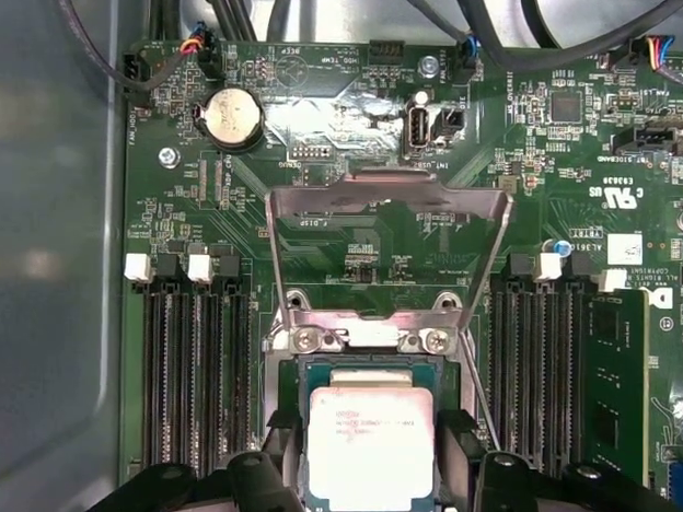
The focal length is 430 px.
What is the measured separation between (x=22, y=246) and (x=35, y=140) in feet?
0.09

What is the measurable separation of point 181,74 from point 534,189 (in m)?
0.14

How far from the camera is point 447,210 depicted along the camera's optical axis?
0.523 ft

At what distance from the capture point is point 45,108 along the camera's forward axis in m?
0.12

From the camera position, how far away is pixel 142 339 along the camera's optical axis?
0.15m

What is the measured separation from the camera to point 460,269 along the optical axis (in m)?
0.16

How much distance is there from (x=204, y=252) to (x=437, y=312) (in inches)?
3.43

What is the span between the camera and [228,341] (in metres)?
0.16

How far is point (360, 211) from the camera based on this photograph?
159 millimetres

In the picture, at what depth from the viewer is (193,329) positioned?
15.5 cm

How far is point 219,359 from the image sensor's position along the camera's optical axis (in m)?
0.15

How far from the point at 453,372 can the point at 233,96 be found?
0.13 m

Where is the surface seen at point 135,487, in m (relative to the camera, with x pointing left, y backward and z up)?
(0.046, -0.095, -0.051)

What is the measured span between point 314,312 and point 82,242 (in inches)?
3.11

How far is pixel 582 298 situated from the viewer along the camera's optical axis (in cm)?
15.4

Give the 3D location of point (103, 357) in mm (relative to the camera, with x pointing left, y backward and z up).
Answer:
(83, -150, -35)

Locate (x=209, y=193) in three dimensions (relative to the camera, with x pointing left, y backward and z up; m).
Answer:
(0.048, -0.159, 0.023)

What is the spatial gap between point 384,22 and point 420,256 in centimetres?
9.7
